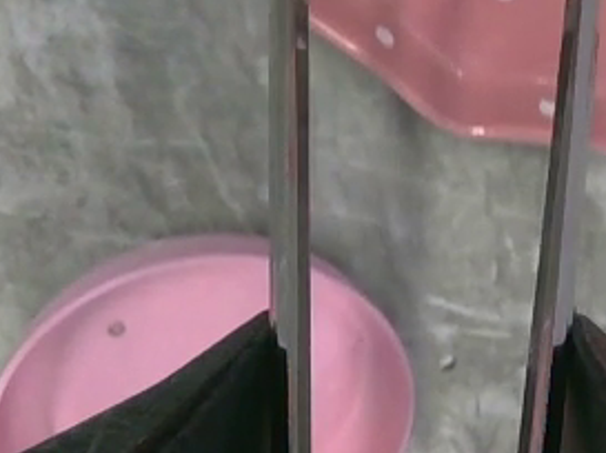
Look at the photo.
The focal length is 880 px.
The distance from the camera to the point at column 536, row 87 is 22.7 centimetres.
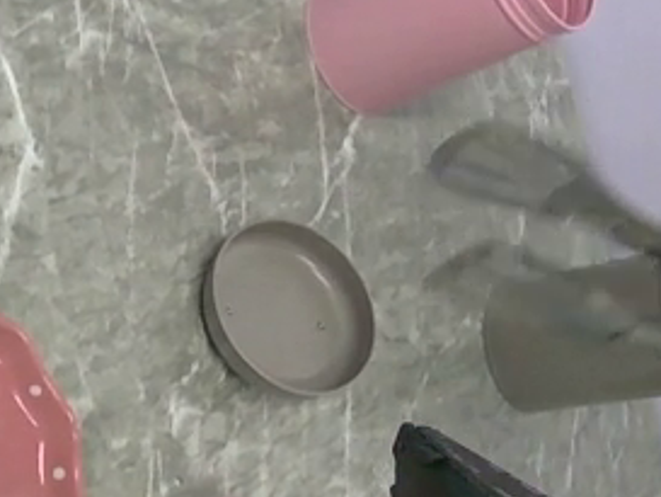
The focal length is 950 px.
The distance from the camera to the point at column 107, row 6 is 54.4 centimetres.
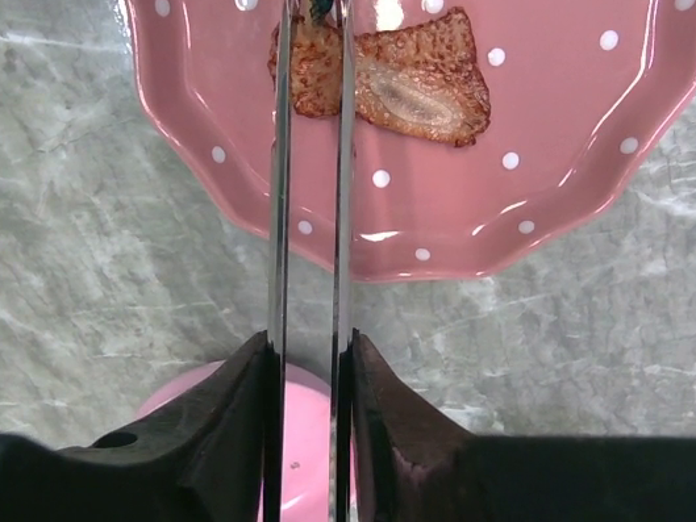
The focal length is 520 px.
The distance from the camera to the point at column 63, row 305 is 22.4 centimetres.
